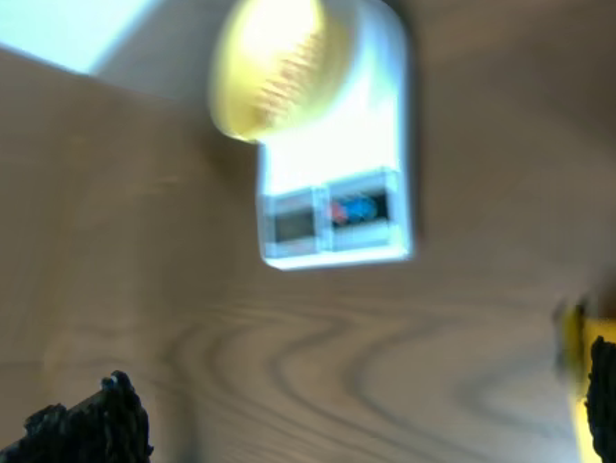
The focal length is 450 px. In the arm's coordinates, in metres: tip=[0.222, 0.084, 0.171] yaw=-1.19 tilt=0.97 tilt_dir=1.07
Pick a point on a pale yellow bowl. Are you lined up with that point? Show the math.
Pale yellow bowl: pixel (273, 22)
Going straight down, the gripper lands at: (599, 380)
Gap right in the picture ≈ -0.177 m
Gap up in the picture ≈ 0.265 m
Picture right, in the arm's axes = (cos(yaw), sin(yaw)) = (cos(-1.19), sin(-1.19)) = (0.372, -0.928)
Picture up, in the arm's axes = (-sin(yaw), cos(yaw)) = (0.928, 0.372)
Move = gap right · picture right + gap up · picture up = -0.177 · (0.372, -0.928) + 0.265 · (0.928, 0.372) = (0.180, 0.263) m
Target = tip + move = (0.222, 0.084) + (0.180, 0.263) = (0.402, 0.347) m
Length of the move = √(0.180² + 0.263²) = 0.319 m
Lined up (within 0.02 m)? 0.319 ≥ 0.02, so no
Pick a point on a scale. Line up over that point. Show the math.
Scale: pixel (334, 211)
Going straight down, the gripper lands at: (599, 380)
Gap right in the picture ≈ -0.165 m
Gap up in the picture ≈ 0.121 m
Picture right, in the arm's axes = (cos(yaw), sin(yaw)) = (cos(-1.19), sin(-1.19)) = (0.372, -0.928)
Picture up, in the arm's axes = (-sin(yaw), cos(yaw)) = (0.928, 0.372)
Move = gap right · picture right + gap up · picture up = -0.165 · (0.372, -0.928) + 0.121 · (0.928, 0.372) = (0.051, 0.198) m
Target = tip + move = (0.222, 0.084) + (0.051, 0.198) = (0.273, 0.282) m
Length of the move = √(0.051² + 0.198²) = 0.204 m
Already lined up (within 0.02 m)? 0.204 ≥ 0.02, so no
